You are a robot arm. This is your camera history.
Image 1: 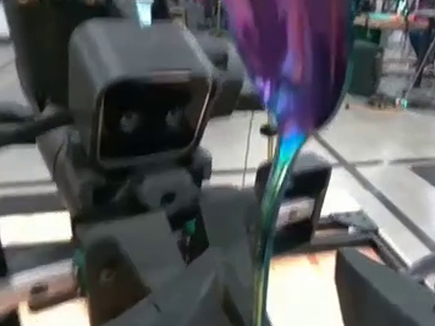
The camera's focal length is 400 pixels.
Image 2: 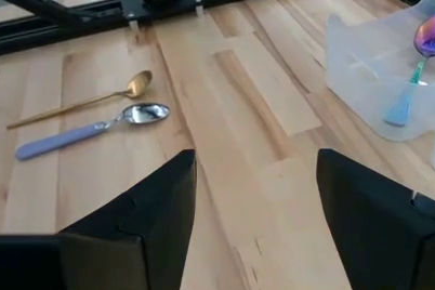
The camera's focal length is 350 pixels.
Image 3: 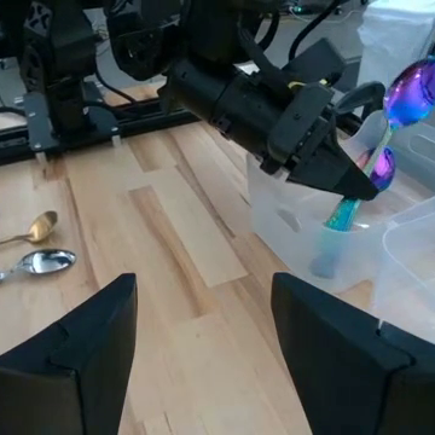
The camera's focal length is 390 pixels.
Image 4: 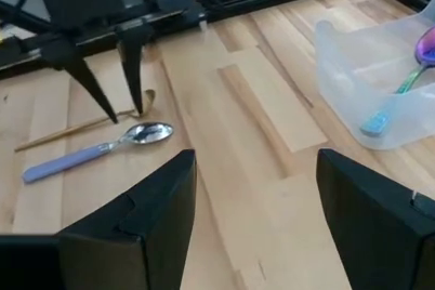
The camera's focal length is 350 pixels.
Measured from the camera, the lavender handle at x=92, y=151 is thirty-eight centimetres away.
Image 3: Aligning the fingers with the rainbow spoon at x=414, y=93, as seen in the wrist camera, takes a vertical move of four centimetres up.
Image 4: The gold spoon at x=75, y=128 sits thirty-seven centimetres from the gripper's fingertips.
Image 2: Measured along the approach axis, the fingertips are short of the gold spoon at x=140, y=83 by thirty centimetres.
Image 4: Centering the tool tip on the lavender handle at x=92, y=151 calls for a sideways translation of sixteen centimetres left.
